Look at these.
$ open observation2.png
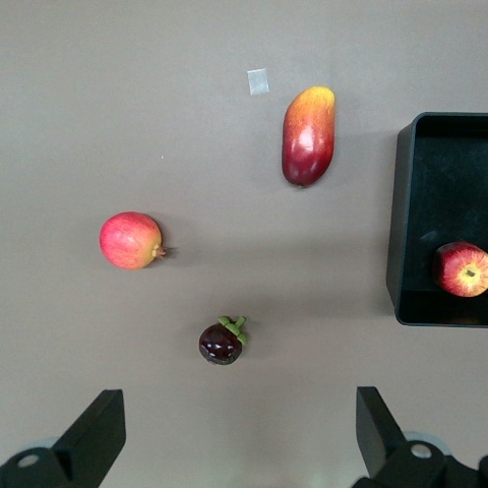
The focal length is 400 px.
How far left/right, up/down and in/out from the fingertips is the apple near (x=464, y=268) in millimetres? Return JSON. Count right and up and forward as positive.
{"right_mm": 253, "up_mm": 9, "forward_mm": 323}
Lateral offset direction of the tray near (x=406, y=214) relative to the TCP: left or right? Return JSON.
{"answer": "right"}
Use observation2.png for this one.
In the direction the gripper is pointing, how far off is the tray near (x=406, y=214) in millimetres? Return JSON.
{"answer_mm": 297}
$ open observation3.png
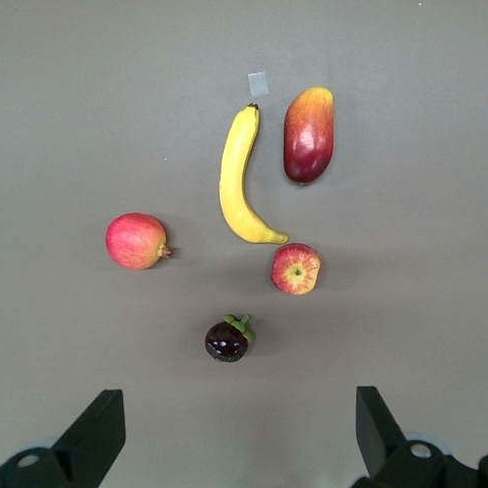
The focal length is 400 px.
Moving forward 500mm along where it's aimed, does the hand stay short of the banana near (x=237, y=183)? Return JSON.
{"answer": false}
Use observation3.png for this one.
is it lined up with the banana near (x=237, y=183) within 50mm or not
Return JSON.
{"answer": false}
